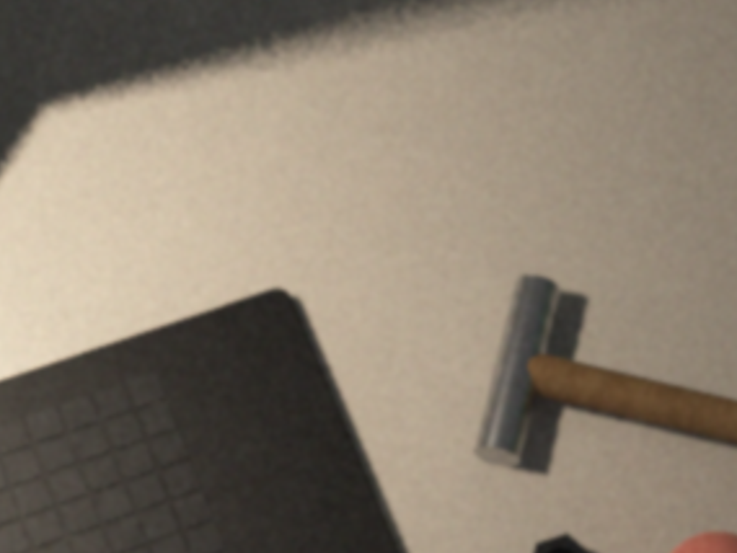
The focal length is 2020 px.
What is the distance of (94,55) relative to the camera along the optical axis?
125.3 cm

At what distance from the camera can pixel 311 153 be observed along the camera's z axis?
1.23 metres

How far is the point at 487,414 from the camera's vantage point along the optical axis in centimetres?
113.7

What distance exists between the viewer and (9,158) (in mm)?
1222

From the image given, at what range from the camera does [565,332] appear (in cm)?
118.3

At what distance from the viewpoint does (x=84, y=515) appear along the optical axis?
1117 millimetres
